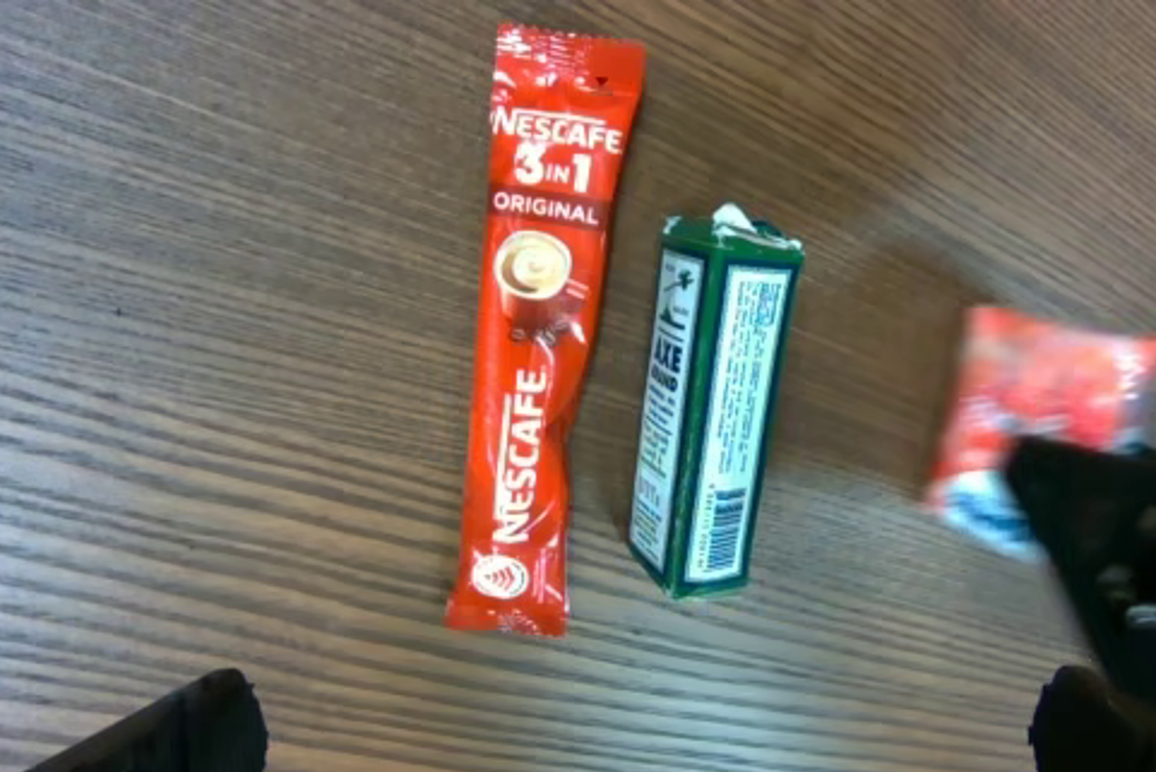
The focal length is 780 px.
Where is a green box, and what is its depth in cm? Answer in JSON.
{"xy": [729, 268], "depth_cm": 18.2}
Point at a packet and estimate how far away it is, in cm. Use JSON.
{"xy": [568, 75], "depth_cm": 18.0}
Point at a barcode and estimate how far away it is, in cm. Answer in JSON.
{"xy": [729, 503], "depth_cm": 20.6}
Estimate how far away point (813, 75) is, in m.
0.21
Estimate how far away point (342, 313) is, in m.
0.19
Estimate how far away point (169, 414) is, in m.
0.18
